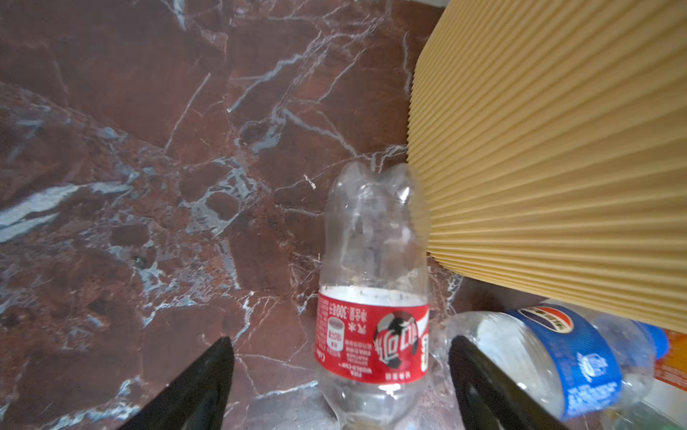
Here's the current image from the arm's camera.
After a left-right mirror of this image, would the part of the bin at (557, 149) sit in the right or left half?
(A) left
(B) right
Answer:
(A) left
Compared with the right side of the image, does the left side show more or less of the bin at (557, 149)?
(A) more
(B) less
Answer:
(B) less
